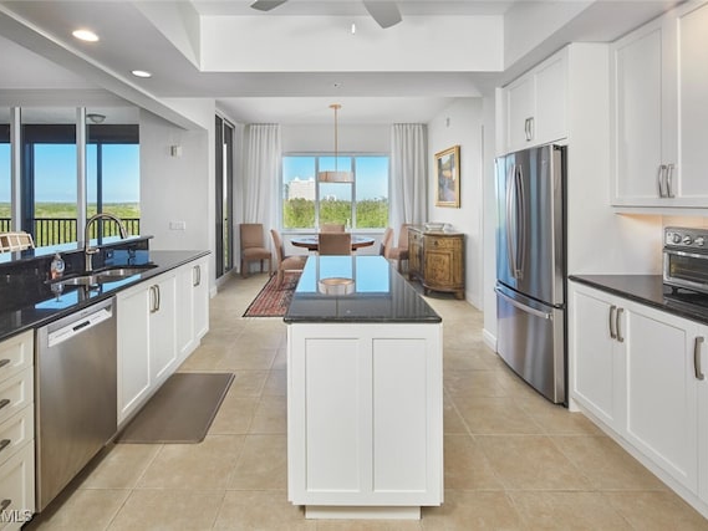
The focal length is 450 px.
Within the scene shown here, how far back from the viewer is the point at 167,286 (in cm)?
325

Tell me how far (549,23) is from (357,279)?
1.94 meters

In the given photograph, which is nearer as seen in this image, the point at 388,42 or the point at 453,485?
the point at 453,485

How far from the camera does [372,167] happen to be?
928cm

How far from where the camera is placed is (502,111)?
152 inches

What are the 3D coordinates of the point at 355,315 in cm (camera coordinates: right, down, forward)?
(0, 20, 184)

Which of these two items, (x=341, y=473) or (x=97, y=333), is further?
(x=97, y=333)

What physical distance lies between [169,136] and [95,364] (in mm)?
4666

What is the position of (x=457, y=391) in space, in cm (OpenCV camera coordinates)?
(75, 91, 331)

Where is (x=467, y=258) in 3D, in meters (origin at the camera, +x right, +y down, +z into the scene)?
(1.62, -0.11, 6.54)

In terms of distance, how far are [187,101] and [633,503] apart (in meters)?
5.36

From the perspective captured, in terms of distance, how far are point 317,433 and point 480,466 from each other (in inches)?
38.4

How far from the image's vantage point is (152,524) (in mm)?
1858

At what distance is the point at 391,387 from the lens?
1847 millimetres

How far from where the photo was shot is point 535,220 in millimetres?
3160

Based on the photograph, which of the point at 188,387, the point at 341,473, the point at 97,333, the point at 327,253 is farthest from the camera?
the point at 327,253

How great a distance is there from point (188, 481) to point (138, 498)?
8.7 inches

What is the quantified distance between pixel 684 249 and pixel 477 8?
2.17 meters

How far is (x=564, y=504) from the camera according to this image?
2.02 m

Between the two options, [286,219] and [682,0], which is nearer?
[682,0]

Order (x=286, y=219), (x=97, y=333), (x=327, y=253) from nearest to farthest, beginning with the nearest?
1. (x=97, y=333)
2. (x=327, y=253)
3. (x=286, y=219)

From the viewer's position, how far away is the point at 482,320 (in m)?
5.38

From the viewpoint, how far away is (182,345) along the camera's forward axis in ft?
11.8
